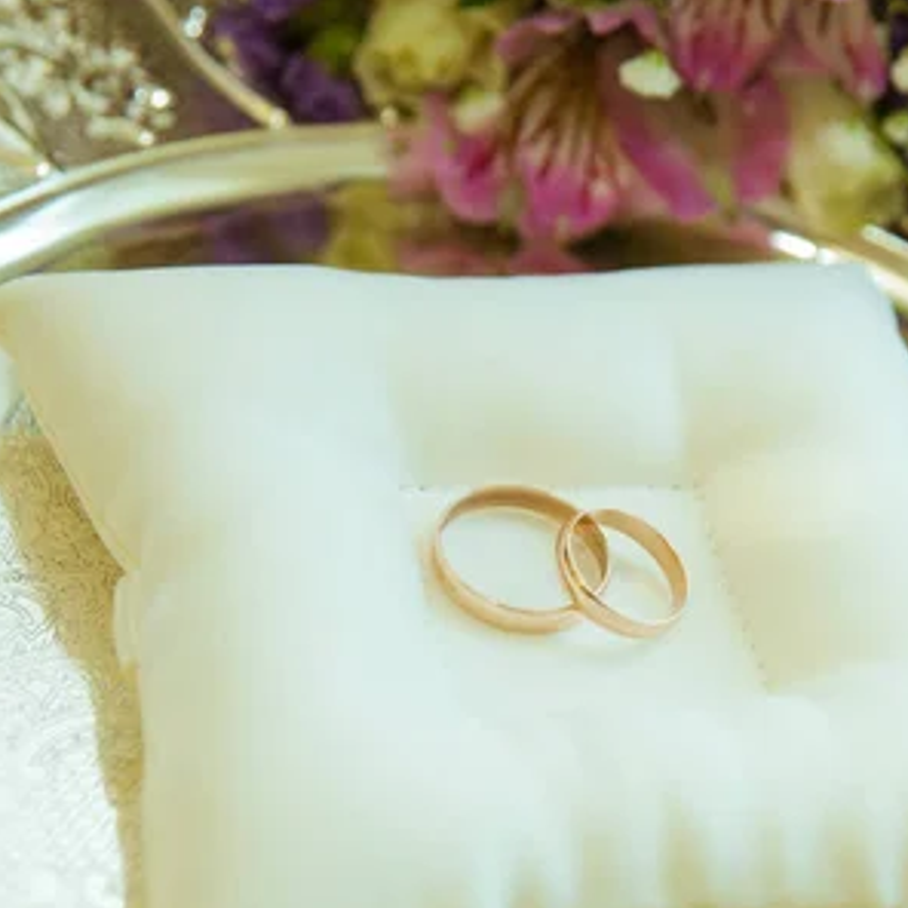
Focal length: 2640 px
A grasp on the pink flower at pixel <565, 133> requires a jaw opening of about 44 millimetres.
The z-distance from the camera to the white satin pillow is 318 millimetres.
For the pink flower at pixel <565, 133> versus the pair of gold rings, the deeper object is the pink flower.
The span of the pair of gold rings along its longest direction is 34 millimetres.
